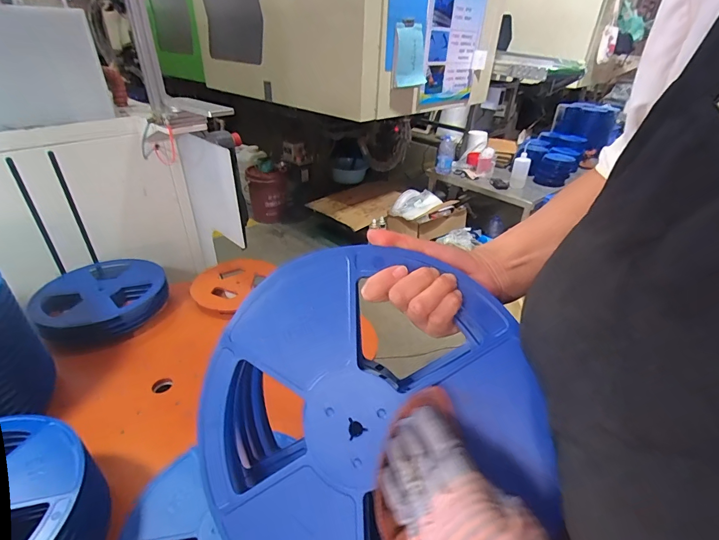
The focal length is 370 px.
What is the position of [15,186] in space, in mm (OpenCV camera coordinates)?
(-857, -209, 923)

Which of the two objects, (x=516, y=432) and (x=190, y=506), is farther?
(x=190, y=506)

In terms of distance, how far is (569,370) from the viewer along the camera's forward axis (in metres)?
0.21

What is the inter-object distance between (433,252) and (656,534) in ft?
0.76

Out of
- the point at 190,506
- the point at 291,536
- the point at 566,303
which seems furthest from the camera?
the point at 190,506

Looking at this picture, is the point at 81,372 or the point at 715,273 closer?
the point at 715,273

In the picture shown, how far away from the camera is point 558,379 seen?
220 mm

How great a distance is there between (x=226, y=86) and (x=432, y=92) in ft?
4.27

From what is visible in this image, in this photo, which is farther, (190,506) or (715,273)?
(190,506)

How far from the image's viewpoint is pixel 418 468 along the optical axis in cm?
27.8

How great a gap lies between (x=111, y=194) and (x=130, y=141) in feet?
0.57

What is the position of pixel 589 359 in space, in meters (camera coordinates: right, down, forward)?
(0.125, 0.049, 0.202)

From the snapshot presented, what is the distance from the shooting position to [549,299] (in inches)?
9.55

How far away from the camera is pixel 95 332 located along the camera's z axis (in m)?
0.93

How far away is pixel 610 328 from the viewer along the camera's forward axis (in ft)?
0.62

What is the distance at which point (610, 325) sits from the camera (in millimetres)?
191

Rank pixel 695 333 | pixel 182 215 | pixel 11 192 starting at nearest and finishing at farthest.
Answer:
pixel 695 333 → pixel 11 192 → pixel 182 215

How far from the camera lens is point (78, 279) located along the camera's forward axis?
103.2 centimetres

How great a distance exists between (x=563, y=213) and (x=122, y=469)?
85.9 cm

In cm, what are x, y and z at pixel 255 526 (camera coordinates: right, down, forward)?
(-9.4, 23.2, 33.5)

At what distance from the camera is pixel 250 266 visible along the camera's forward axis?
1.16m

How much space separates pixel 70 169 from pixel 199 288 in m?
0.46

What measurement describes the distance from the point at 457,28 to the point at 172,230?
7.333 ft
